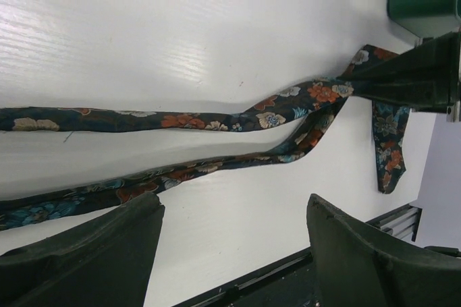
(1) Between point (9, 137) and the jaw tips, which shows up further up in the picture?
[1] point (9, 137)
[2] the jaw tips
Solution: [1]
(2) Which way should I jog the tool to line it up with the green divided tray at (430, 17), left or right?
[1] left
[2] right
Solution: [2]
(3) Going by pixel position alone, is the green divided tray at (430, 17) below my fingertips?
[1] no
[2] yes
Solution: [1]
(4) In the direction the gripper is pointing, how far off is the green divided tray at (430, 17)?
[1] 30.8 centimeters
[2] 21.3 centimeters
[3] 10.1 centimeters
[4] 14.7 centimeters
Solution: [1]
